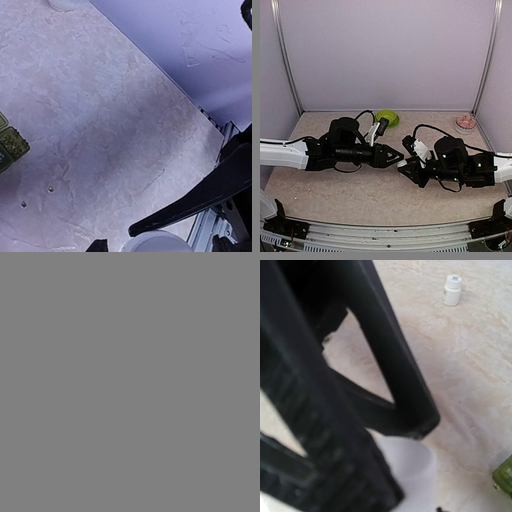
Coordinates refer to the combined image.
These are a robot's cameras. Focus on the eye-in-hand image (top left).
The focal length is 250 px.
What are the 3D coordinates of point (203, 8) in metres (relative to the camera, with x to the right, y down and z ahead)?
(0.185, -0.293, 0.549)

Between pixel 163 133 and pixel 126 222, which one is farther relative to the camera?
pixel 163 133

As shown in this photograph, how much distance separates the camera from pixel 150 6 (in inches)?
24.11

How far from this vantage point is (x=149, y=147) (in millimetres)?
436

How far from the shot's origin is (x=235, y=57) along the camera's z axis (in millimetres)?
571

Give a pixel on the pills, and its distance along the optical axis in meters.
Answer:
(51,189), 0.301 meters

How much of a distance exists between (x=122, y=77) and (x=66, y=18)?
188mm

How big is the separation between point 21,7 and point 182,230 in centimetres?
52.3

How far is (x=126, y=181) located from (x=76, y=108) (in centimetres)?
13.9

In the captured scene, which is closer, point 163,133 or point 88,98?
point 88,98

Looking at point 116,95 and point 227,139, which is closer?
point 116,95

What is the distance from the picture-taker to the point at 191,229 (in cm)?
38.2

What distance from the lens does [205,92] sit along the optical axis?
662 millimetres

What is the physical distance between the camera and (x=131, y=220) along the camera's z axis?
336 mm

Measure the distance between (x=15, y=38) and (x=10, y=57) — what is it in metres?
0.050

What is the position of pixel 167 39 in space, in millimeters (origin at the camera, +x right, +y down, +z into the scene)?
(108, -235, 639)

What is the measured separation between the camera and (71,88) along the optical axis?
410 mm

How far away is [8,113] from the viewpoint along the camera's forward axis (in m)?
0.322
